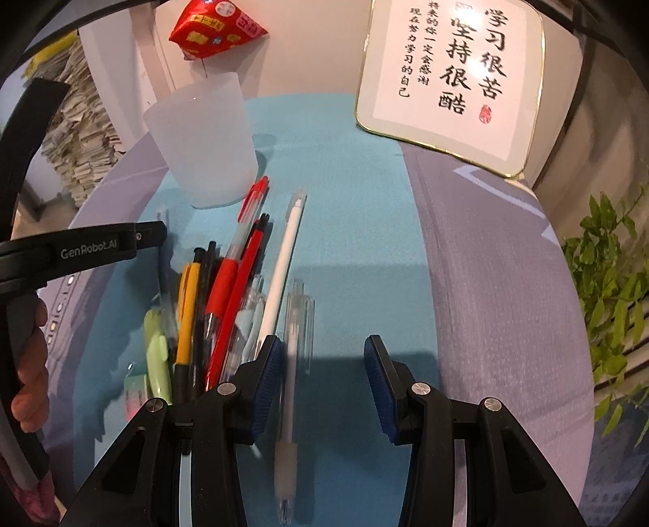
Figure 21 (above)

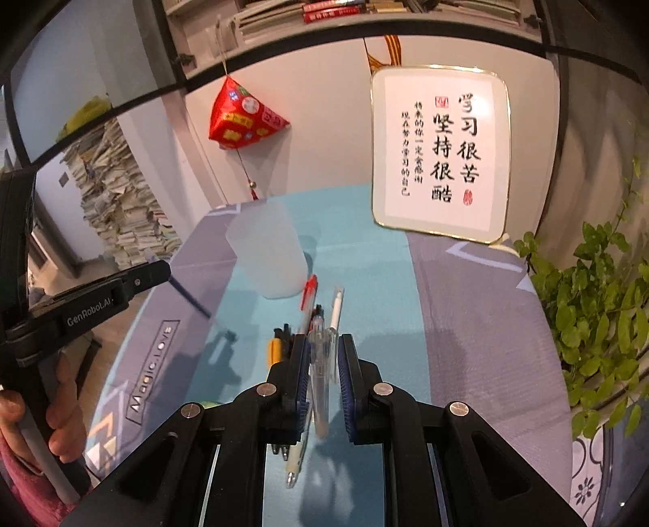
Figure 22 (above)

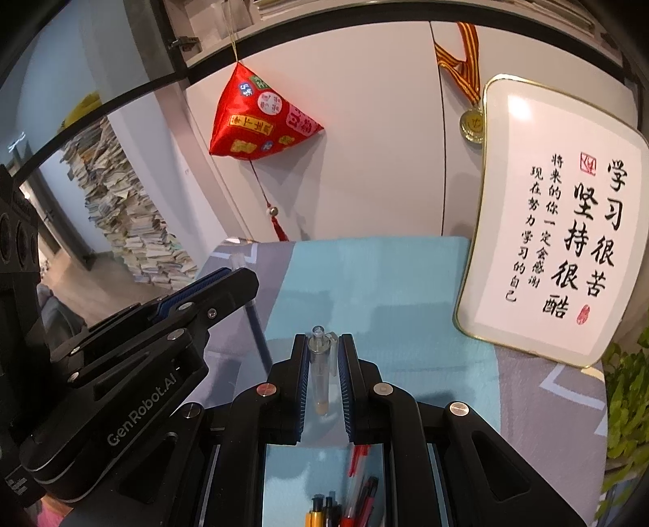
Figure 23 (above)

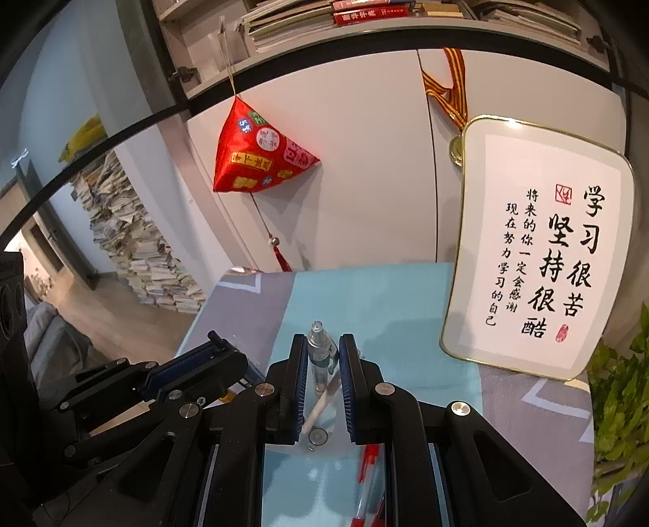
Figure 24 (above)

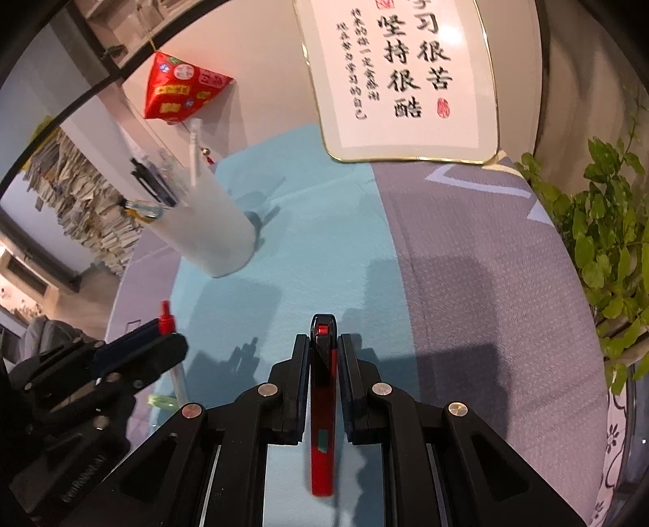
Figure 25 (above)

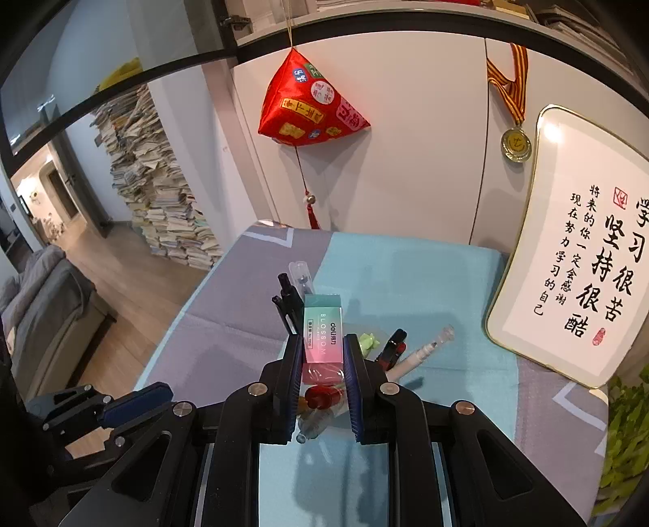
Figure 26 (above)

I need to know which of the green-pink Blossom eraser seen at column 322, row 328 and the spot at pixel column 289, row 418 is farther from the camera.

green-pink Blossom eraser seen at column 322, row 328

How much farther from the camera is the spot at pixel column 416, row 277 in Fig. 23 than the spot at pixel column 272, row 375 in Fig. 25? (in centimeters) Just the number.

19.1

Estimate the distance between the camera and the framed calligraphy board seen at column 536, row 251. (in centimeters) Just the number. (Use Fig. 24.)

15.9

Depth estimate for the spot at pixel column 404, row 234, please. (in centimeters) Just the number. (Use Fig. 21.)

16.2

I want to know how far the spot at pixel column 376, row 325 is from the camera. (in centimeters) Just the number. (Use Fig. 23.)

25.4

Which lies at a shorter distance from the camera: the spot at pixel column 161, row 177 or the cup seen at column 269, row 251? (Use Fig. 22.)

cup seen at column 269, row 251

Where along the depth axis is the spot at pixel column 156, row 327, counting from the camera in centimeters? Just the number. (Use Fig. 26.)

103.0

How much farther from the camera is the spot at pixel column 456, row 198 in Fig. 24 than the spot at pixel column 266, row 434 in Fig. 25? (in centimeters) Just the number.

38.3

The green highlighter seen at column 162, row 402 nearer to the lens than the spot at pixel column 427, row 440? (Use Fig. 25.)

No.

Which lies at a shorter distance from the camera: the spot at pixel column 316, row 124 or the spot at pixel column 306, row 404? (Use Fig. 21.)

spot at pixel column 306, row 404

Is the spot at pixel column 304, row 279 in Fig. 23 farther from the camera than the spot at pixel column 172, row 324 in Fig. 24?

No.

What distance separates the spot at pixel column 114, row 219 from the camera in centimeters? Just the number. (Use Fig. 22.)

100.0

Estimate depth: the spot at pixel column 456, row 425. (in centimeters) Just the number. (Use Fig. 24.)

5.7

